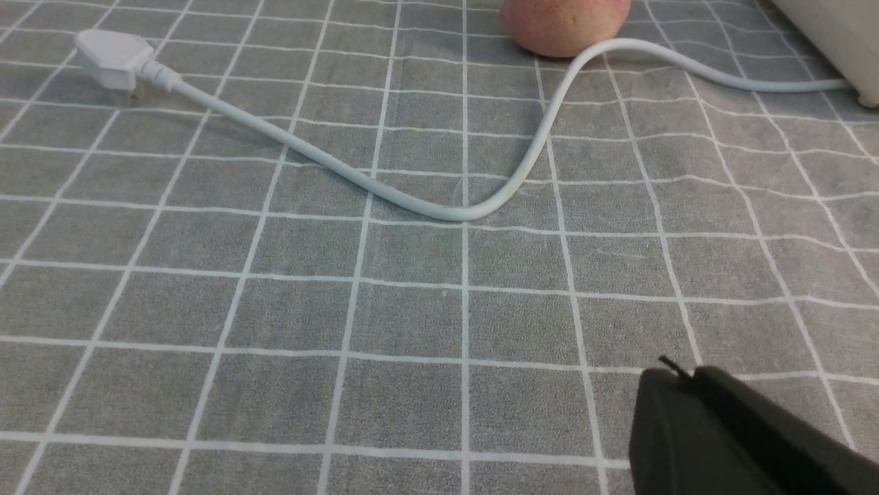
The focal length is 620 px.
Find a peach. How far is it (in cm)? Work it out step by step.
Pixel: (553, 26)
Edges: (505, 28), (619, 28)
Apparent size = 619 - 505 = 114 px
True size ≈ 7.1 cm
Depth = focal length · true size / apparent size = 620 · 7.1 / 114 = 38.6 cm
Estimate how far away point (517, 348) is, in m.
0.24
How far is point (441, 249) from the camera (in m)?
0.27
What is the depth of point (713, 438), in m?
0.09
